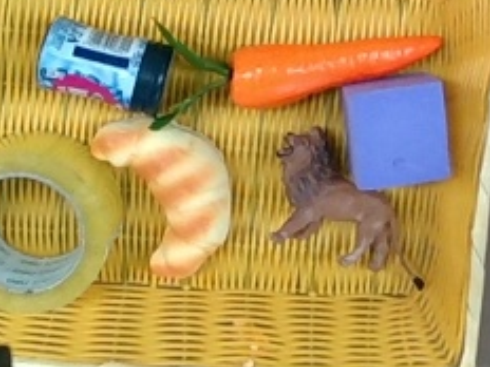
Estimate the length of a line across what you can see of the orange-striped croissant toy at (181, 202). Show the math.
Physical size ~ 10.5 cm
Opposite edges: (138, 117), (209, 256)
Apparent size = sqrt((209 - 138)**2 + (256 - 117)**2) = 156 px
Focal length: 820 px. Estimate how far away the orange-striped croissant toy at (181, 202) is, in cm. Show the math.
Depth = focal length * physical size / apparent size = 820 * 10.5 / 156 = 55.2 cm
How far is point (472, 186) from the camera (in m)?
0.49
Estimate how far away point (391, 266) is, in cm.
57.5
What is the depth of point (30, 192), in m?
0.57
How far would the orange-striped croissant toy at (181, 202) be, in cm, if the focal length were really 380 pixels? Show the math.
Depth = focal length * physical size / apparent size = 380 * 10.5 / 156 = 25.6 cm
